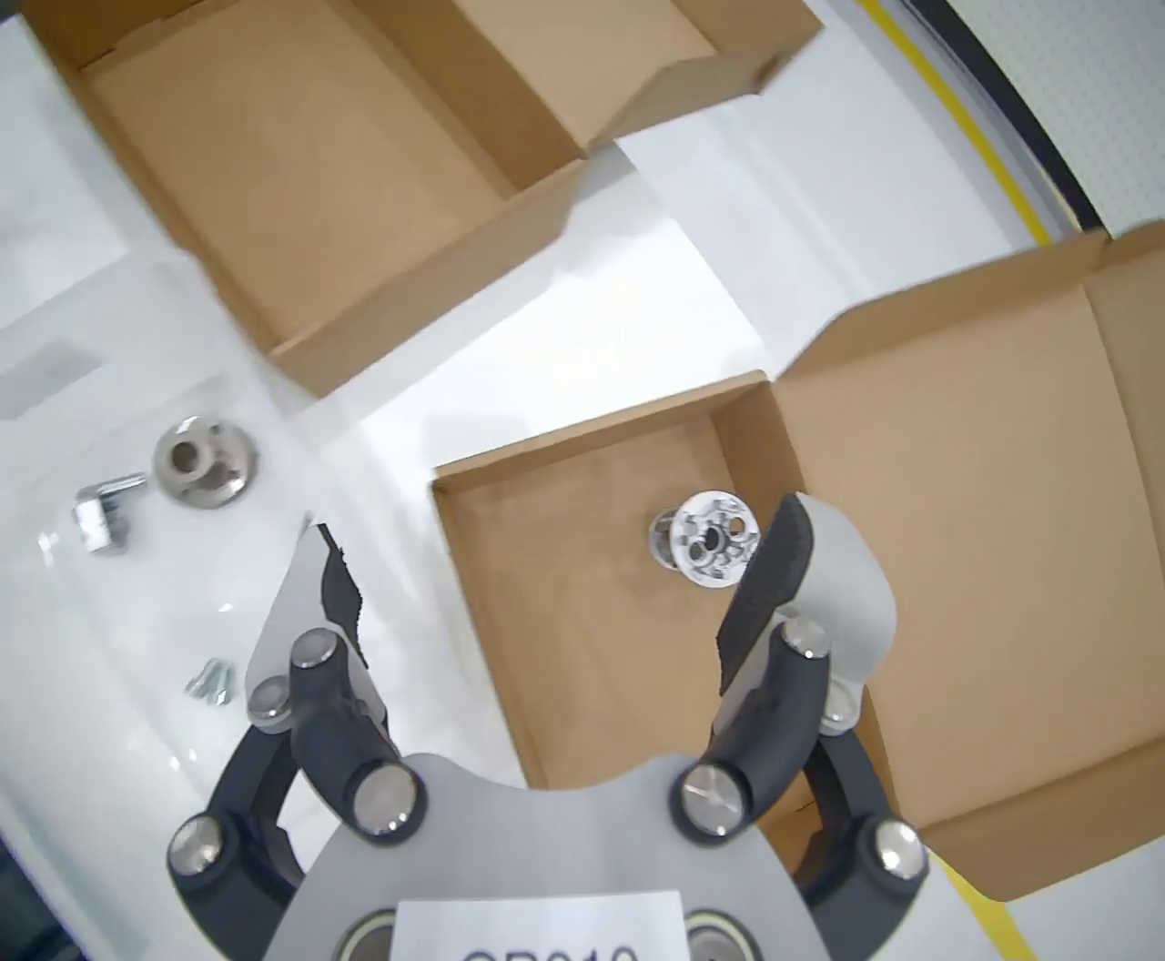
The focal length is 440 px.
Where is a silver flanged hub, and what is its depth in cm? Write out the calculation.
Position in the image: (704, 541)
Edges: (683, 574), (728, 492)
Apparent size = sqrt((728 - 683)^2 + (574 - 492)^2) = 94 px
True size: about 5.7 cm
Distance from the camera = focal length * true size / apparent size = 440 * 5.7 / 94 = 26.7 cm
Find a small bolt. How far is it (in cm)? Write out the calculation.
Position in the image: (209, 684)
Edges: (202, 700), (233, 666)
Apparent size = sqrt((233 - 202)^2 + (700 - 666)^2) = 46 px
True size: about 2.7 cm
Distance from the camera = focal length * true size / apparent size = 440 * 2.7 / 46 = 25.8 cm
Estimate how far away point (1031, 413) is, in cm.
24.3
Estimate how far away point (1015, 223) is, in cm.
108.1
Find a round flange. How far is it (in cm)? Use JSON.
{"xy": [199, 459], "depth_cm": 25.7}
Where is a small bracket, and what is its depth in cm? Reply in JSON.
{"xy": [103, 511], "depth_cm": 24.3}
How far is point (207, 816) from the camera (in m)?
0.07
